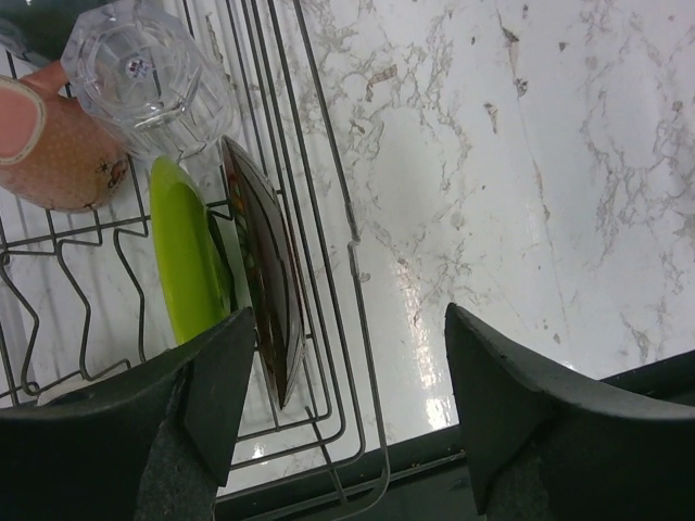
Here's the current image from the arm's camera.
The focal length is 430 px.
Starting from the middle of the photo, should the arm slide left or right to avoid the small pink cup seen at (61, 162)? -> right
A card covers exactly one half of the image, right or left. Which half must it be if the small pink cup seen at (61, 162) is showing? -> right
